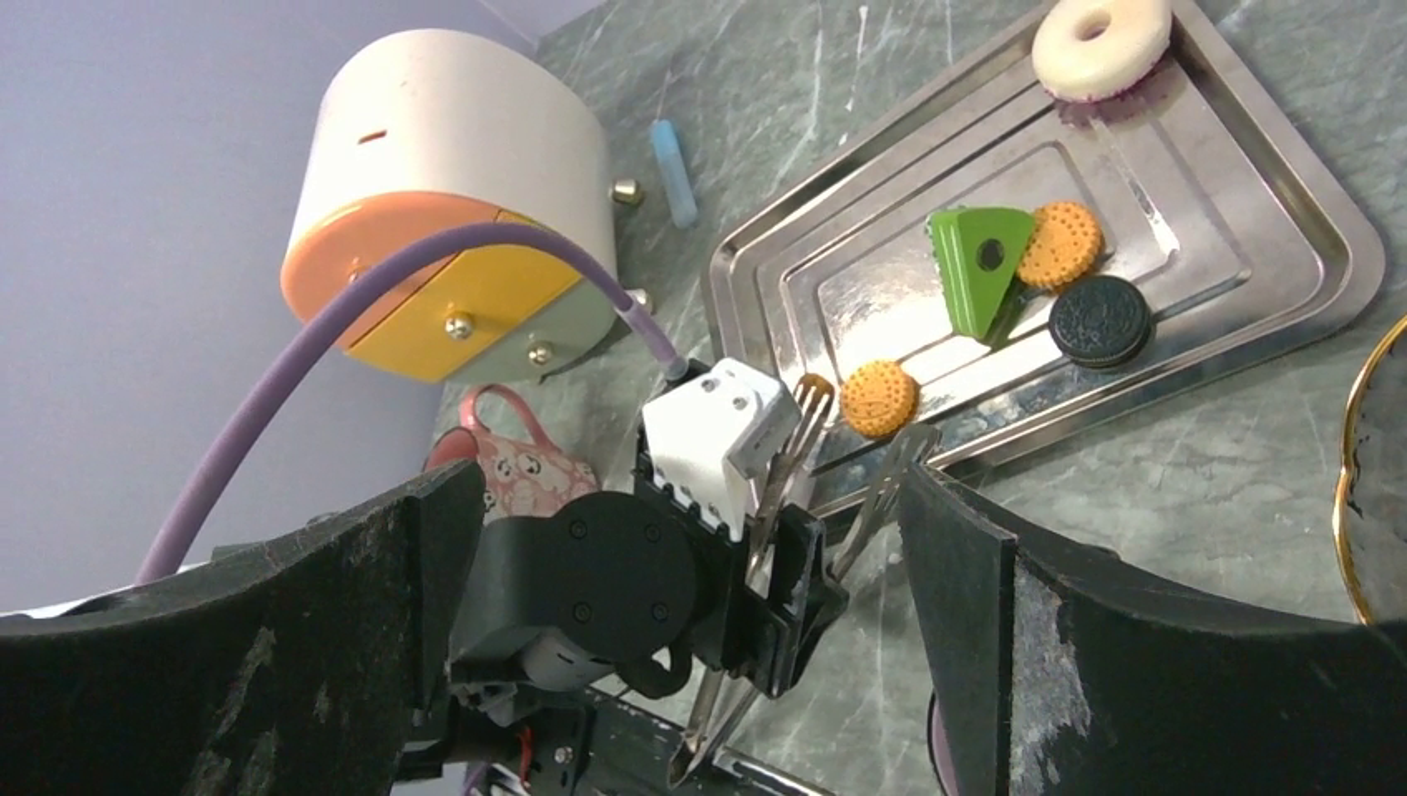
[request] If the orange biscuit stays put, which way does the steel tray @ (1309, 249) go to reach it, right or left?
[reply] Left.
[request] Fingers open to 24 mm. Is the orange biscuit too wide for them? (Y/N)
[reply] Y.
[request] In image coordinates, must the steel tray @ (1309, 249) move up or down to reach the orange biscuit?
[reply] Down.
